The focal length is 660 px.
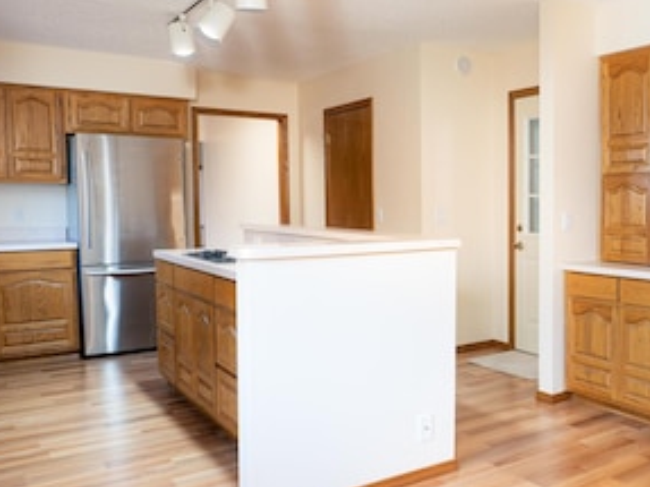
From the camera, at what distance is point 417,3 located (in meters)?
3.90

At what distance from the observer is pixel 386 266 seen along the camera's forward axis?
2.77 metres

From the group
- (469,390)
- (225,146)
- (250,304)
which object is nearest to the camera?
(250,304)

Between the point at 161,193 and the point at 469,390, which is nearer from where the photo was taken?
the point at 469,390

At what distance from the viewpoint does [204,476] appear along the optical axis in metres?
3.14

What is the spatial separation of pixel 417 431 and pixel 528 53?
10.5 ft

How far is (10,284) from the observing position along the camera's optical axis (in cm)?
554

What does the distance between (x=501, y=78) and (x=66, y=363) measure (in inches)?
157

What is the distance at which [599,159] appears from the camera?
3794 millimetres

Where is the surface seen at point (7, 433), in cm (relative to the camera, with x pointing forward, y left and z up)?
(392, 159, -100)

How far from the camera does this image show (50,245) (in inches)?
223

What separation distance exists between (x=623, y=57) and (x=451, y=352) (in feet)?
6.65

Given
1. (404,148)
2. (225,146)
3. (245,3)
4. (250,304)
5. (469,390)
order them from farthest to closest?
(225,146) > (404,148) > (469,390) > (245,3) > (250,304)

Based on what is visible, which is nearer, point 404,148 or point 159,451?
point 159,451

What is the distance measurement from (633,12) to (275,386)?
2.85 m

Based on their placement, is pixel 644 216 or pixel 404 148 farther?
pixel 404 148

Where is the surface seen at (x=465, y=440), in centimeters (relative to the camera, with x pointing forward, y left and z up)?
(331, -73, -102)

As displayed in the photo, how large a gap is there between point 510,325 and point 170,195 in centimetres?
300

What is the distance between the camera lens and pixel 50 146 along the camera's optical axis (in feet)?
18.8

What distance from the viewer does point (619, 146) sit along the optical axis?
3.57m

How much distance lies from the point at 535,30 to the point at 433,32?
28.0 inches

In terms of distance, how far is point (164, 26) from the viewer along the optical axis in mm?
4861

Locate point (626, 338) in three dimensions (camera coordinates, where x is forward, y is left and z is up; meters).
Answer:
(3.33, -1.64, -0.52)
